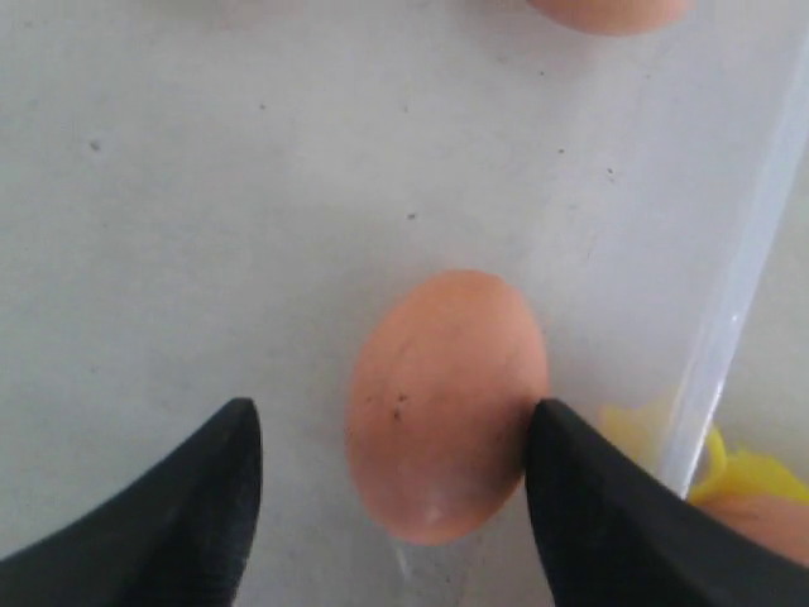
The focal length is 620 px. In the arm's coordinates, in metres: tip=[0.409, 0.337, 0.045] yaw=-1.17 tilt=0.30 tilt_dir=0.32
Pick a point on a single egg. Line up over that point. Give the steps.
Single egg: pixel (444, 405)
Spot straight below the gripper: (399, 444)
Error right in the picture ≈ 0.009 m
Error up in the picture ≈ 0.008 m
Picture right, in the arm's axes = (cos(yaw), sin(yaw)) = (cos(-1.17), sin(-1.17)) = (0.390, -0.921)
Picture up, in the arm's axes = (-sin(yaw), cos(yaw)) = (0.921, 0.390)
Move = error right * picture right + error up * picture up = 0.009 * (0.390, -0.921) + 0.008 * (0.921, 0.390) = (0.011, -0.005) m
Target = tip + move = (0.409, 0.337) + (0.011, -0.005) = (0.420, 0.332) m
Length of the move = sqrt(0.011^2 + (-0.005)^2) = 0.012 m
Lined up before moving (within 0.02 m)? 0.012 < 0.02, so yes
